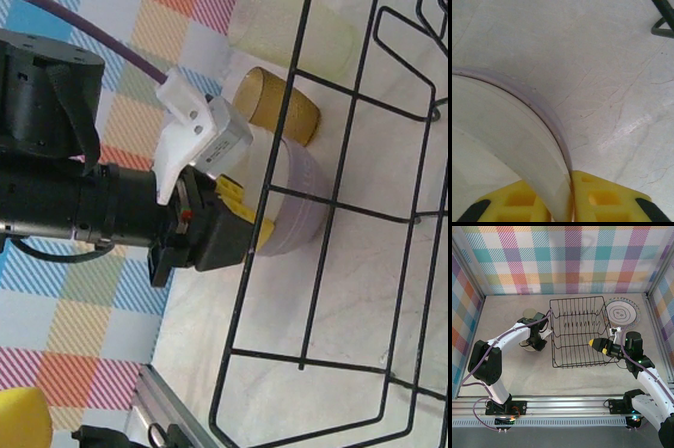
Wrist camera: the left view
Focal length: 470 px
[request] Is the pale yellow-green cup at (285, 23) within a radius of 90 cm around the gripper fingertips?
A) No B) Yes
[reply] B
